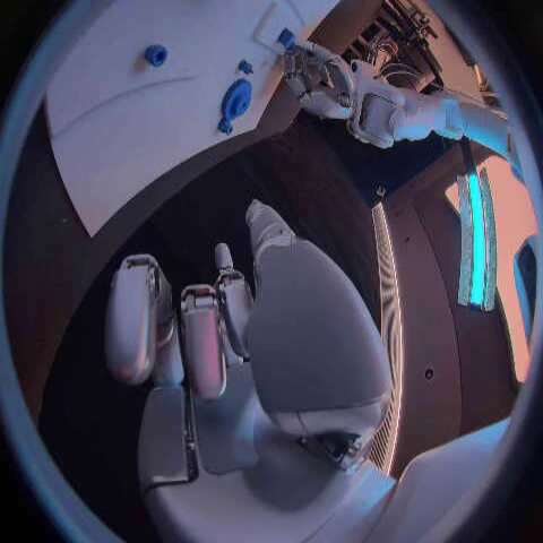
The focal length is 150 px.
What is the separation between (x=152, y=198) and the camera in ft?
0.622

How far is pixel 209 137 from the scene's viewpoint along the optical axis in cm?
21.1

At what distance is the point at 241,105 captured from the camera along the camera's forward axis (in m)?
0.183

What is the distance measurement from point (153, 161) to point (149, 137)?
33mm

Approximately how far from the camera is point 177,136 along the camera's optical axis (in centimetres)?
14.7

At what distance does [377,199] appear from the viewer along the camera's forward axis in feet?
6.976

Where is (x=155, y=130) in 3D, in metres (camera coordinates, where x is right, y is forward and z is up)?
(-0.120, 0.111, 0.122)

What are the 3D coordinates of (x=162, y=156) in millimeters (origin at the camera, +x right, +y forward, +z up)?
(-135, 148, 118)

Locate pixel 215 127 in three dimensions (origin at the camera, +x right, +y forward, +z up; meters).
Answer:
(-0.086, 0.203, 0.193)

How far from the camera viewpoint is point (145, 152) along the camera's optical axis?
118 millimetres

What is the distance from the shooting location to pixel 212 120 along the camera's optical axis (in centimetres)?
18.3

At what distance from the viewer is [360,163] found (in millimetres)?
1909

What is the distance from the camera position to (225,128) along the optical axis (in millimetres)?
207
